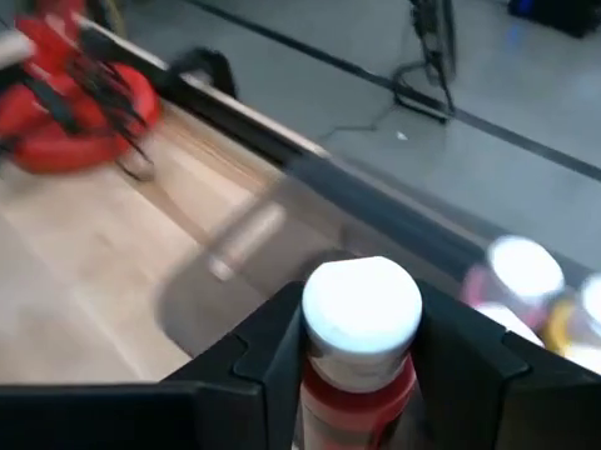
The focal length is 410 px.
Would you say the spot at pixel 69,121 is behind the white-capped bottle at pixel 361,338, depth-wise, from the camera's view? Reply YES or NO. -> YES
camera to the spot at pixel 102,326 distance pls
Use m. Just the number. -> 0.275
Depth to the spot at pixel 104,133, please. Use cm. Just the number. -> 36.5
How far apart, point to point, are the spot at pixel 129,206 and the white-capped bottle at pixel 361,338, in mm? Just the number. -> 304
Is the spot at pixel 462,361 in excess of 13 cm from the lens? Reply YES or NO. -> NO
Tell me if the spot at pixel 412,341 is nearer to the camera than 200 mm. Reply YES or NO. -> YES
